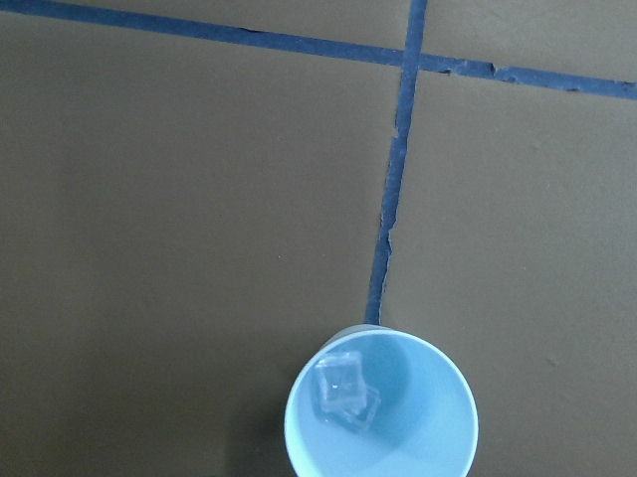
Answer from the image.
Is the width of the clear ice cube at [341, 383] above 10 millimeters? yes
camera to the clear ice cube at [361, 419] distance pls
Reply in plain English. It's 253 millimeters away.
